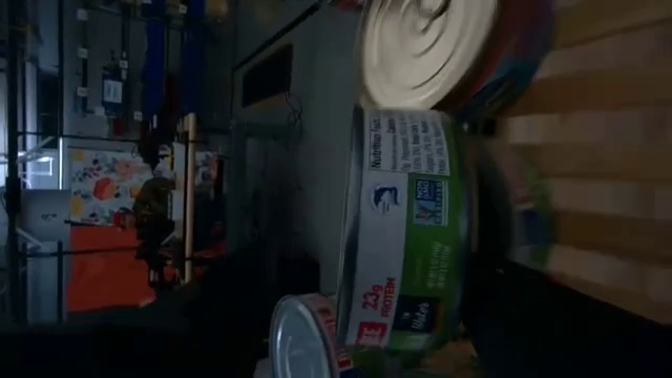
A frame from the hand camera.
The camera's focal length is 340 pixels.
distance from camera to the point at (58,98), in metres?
3.309 metres
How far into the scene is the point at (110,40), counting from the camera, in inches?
136.5 inches
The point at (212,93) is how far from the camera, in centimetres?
339.6 centimetres
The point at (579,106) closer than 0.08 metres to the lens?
no
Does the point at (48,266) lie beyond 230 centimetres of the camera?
yes
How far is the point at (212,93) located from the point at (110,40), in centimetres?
123.1 centimetres
